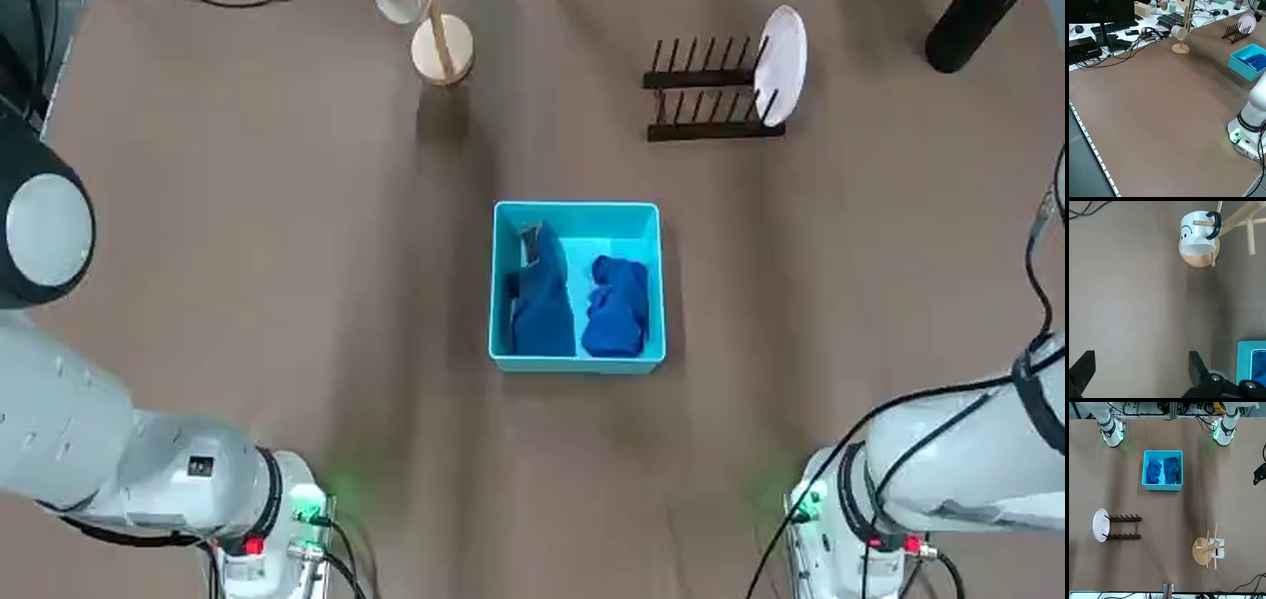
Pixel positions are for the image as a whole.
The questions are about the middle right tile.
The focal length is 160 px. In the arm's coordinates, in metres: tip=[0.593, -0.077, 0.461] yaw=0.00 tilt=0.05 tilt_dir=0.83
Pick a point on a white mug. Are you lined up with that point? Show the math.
White mug: at (1196, 235)
Spot straight below the gripper: (1147, 304)
Gap right in the image ≈ 0.122 m
Gap up in the image ≈ 0.188 m
Image right, in the arm's axes = (cos(yaw), sin(yaw)) = (cos(0.00), sin(0.00)) = (1.000, 0.000)
Image up, in the arm's axes = (-sin(yaw), cos(yaw)) = (0.000, 1.000)
Move = gap right · image right + gap up · image up = 0.122 · (1.000, 0.000) + 0.188 · (0.000, 1.000) = (0.122, 0.188) m
Goal = tip + move = (0.593, -0.077) + (0.122, 0.188) = (0.715, 0.111) m
Distance to move = √(0.122² + 0.188²) = 0.224 m
Lined up (within 0.02 m)? 0.224 ≥ 0.02, so no
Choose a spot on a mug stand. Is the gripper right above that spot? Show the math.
Mug stand: at (1232, 224)
Spot straight below the gripper: (1147, 304)
Gap right in the image ≈ 0.188 m
Gap up in the image ≈ 0.198 m
Image right, in the arm's axes = (cos(yaw), sin(yaw)) = (cos(0.00), sin(0.00)) = (1.000, 0.000)
Image up, in the arm's axes = (-sin(yaw), cos(yaw)) = (0.000, 1.000)
Move = gap right · image right + gap up · image up = 0.188 · (1.000, 0.000) + 0.198 · (0.000, 1.000) = (0.188, 0.198) m
Goal = tip + move = (0.593, -0.077) + (0.188, 0.198) = (0.781, 0.121) m
Distance to move = √(0.188² + 0.198²) = 0.273 m
Lined up (within 0.02 m)? 0.273 ≥ 0.02, so no
